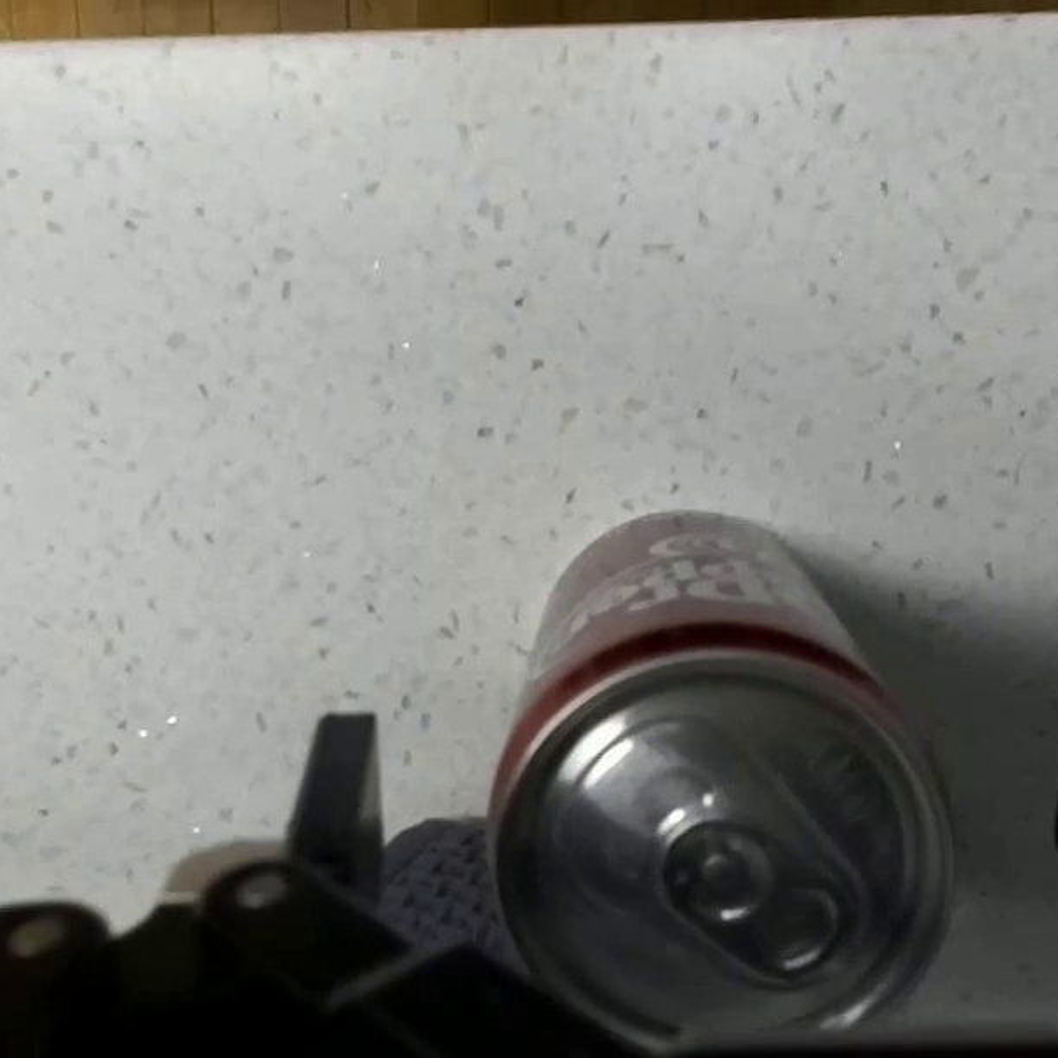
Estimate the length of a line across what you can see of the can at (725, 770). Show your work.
Actual size ≈ 5.4 cm
Endpoints: (493, 789), (927, 755)
Size in the image = √((927 − 493)² + (789 − 755)²) = 435 px
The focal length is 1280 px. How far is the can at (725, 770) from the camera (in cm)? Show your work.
Depth = focal length × actual size / size in the image = 1280 × 5.4 / 435 = 15.9 cm
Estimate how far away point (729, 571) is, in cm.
19.8
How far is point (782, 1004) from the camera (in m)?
0.161
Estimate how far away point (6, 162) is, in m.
0.255
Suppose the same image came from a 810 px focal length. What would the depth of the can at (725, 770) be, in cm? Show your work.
Depth = focal length × actual size / size in the image = 810 × 5.4 / 435 = 10.1 cm
